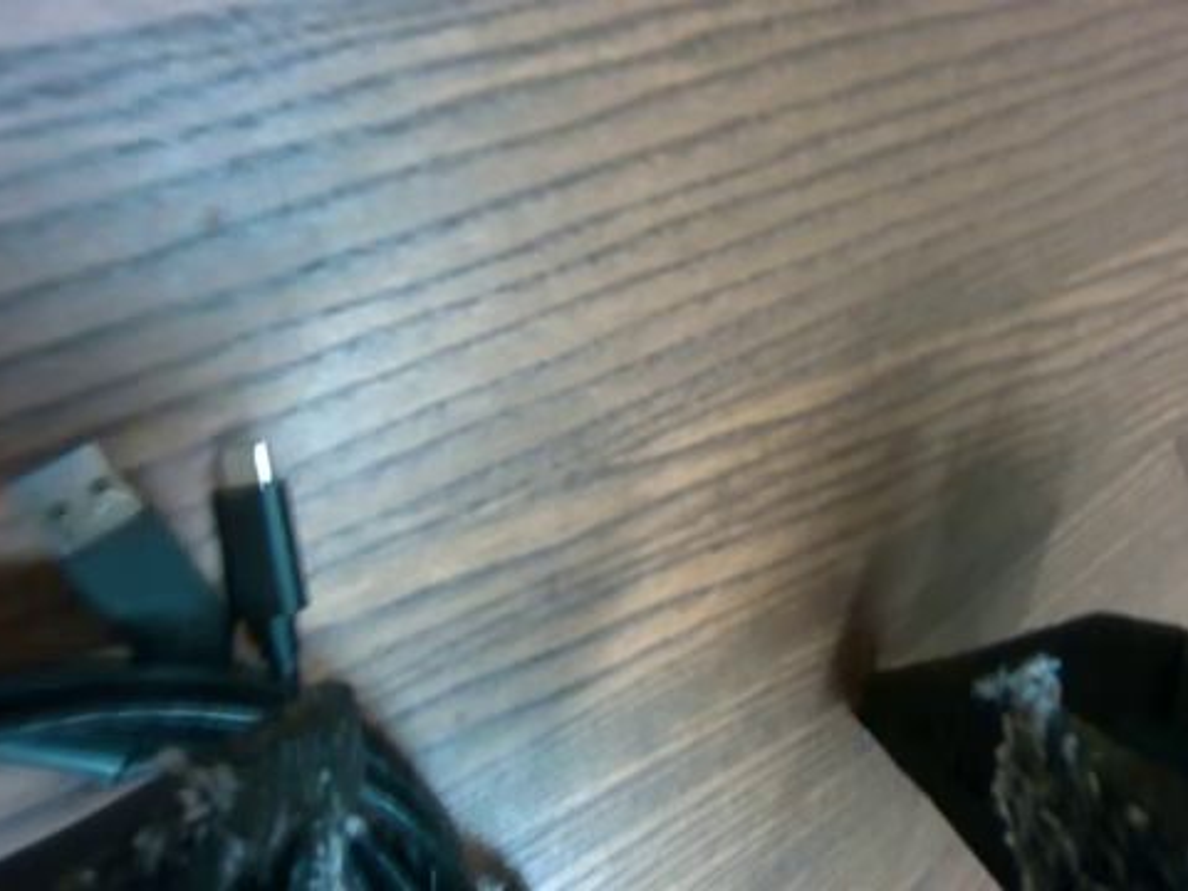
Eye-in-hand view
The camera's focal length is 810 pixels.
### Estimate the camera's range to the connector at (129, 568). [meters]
0.121 m

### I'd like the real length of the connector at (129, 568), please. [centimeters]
3.8 cm

